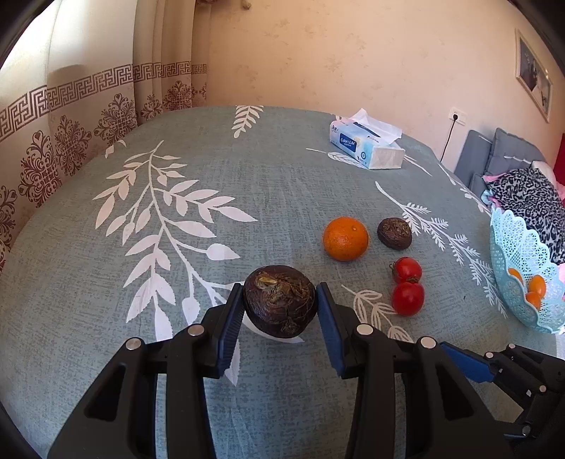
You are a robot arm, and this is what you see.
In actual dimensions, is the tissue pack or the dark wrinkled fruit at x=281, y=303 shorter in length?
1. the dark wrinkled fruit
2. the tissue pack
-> 1.
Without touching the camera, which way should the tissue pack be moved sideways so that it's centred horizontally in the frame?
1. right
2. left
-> 2.
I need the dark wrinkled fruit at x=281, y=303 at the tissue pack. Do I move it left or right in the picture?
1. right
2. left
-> 1.
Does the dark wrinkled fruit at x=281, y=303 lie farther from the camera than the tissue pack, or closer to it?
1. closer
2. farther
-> 1.
